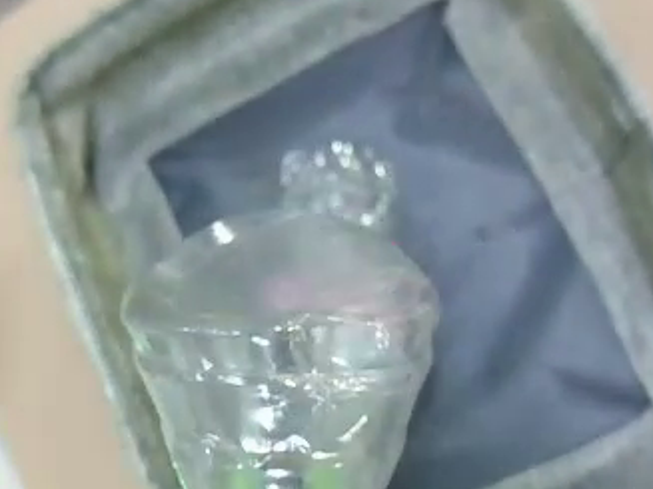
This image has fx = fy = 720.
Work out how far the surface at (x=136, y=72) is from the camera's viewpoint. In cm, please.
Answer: It's roughly 34.1 cm from the lens.
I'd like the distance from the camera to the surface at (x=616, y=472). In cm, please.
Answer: I'd estimate 28.5 cm.
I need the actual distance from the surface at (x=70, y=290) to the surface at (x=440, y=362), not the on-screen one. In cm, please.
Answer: Just about 15.8 cm.
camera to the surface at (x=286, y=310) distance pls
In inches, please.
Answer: Roughly 4.4 in from the viewpoint.
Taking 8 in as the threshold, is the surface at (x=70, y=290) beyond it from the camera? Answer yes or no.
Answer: Yes
